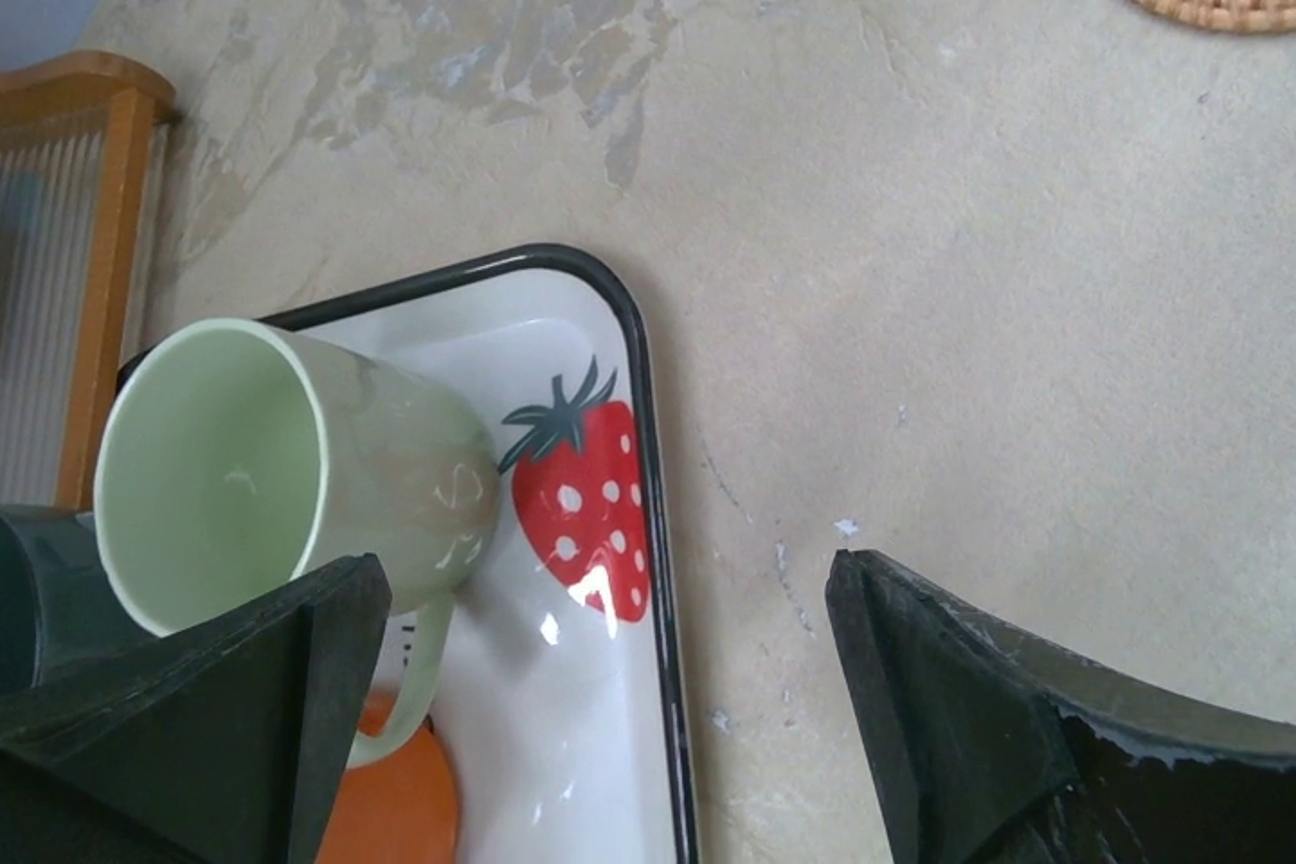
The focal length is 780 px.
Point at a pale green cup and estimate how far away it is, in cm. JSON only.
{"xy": [292, 458], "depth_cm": 26.6}
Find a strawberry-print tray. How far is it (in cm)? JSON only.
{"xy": [557, 710], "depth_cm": 25.3}
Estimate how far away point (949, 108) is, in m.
0.23
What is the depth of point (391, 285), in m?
0.28
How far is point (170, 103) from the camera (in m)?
0.35
